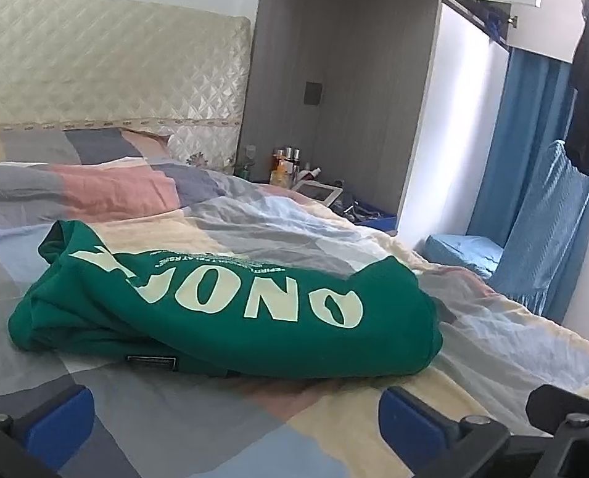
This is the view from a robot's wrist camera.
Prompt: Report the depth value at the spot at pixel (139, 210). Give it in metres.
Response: approximately 1.052 m

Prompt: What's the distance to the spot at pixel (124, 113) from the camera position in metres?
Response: approximately 1.322 m

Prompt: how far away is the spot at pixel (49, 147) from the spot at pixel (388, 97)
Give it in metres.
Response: approximately 1.518 m

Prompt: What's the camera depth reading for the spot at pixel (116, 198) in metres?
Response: approximately 1.025 m

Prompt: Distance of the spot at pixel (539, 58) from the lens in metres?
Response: approximately 2.773 m

